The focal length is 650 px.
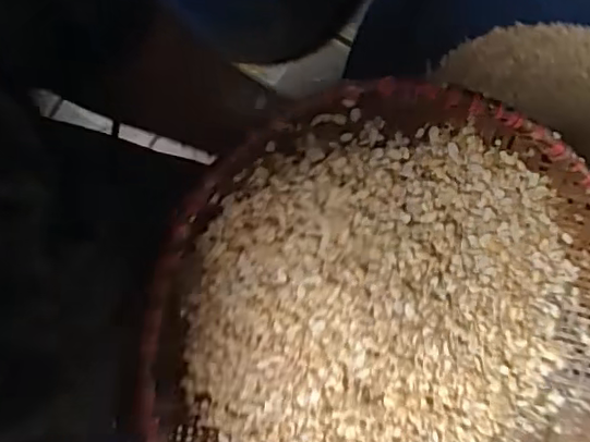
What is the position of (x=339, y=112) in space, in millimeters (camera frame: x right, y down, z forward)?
(32, -74, 454)

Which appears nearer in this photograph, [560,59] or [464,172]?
[464,172]

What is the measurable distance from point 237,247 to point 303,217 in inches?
2.01

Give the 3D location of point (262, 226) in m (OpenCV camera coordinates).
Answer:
(-0.022, 0.005, 0.458)

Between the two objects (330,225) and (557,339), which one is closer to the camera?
(330,225)

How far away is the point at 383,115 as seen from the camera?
0.46m

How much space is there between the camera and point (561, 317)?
51.2 cm

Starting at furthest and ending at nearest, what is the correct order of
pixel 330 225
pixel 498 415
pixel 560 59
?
pixel 560 59
pixel 498 415
pixel 330 225

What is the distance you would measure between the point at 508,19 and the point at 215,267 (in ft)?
2.54

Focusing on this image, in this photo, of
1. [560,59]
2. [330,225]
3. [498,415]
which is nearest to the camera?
[330,225]

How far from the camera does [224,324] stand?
46.9 centimetres

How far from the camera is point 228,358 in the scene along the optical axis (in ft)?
1.53

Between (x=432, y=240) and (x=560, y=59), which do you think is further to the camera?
(x=560, y=59)

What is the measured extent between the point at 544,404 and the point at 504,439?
4.5 cm

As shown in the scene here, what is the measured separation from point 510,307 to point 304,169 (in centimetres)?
19.7

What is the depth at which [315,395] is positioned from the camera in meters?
0.47

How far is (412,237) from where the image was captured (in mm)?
462

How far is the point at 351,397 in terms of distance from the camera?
0.47 m

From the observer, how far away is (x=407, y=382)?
0.48 meters

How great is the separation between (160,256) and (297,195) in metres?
0.10

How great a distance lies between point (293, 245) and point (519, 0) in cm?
72.0

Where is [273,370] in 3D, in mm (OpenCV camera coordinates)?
(-15, 107, 463)

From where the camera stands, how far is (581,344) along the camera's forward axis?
505mm
